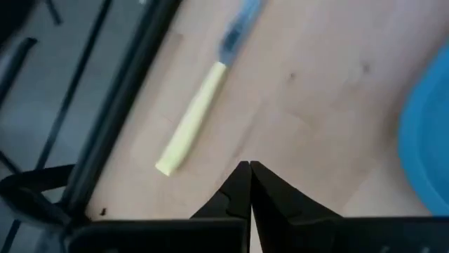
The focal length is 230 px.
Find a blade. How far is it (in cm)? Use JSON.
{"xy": [236, 36], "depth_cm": 19.0}
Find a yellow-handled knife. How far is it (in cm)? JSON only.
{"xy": [177, 150], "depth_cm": 20.9}
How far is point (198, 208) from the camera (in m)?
0.20
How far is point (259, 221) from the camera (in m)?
0.09
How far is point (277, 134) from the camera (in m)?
0.18
